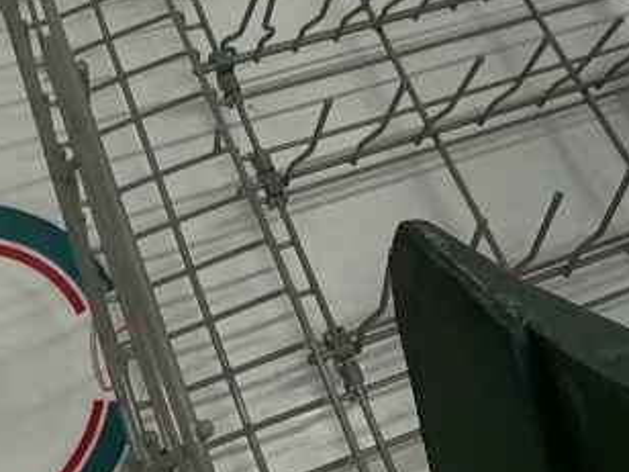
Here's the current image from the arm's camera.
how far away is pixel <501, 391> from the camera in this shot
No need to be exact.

102mm.

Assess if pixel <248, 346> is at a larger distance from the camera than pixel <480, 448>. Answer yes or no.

Yes.

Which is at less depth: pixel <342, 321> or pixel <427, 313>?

Pixel <427, 313>.

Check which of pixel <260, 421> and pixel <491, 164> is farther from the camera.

Pixel <491, 164>.

